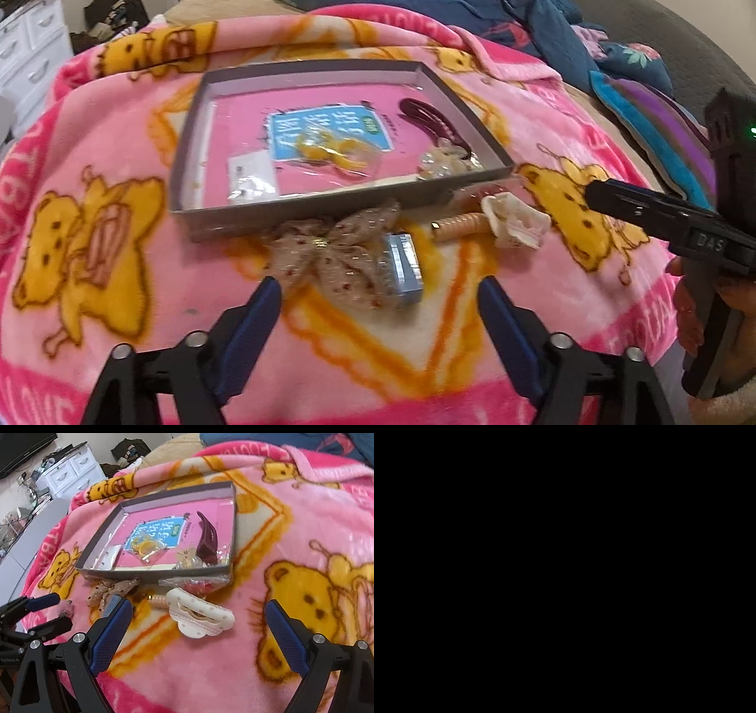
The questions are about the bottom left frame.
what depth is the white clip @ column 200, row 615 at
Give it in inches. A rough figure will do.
7 inches
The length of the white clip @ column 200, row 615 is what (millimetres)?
66 millimetres
